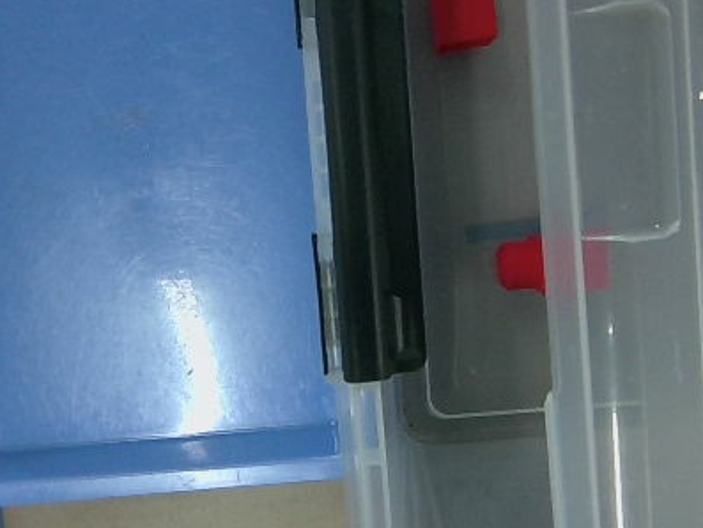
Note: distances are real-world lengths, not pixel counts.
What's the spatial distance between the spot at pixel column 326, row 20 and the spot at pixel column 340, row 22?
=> about 0.5 cm
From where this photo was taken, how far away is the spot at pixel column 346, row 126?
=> about 29.2 cm
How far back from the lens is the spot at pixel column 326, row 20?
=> about 29.0 cm
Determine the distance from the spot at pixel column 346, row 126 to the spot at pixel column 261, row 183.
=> about 17.7 cm
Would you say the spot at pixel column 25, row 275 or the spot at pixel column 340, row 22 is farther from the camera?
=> the spot at pixel column 25, row 275
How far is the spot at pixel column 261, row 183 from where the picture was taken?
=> about 46.2 cm
